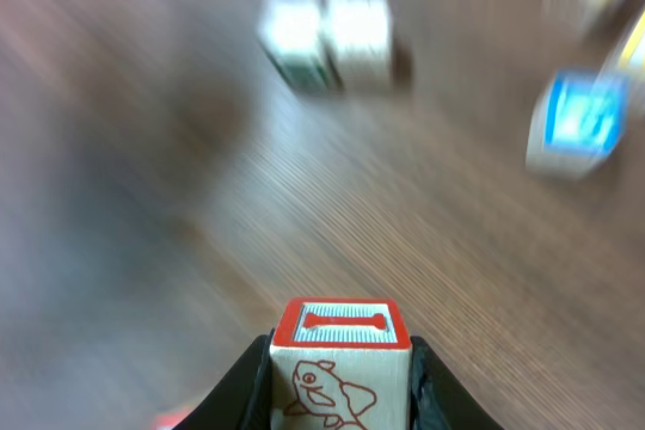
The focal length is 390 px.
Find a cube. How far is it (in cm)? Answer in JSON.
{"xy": [341, 344], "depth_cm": 8.1}
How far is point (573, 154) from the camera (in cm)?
18.1
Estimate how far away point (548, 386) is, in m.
0.186
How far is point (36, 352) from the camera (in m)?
0.237
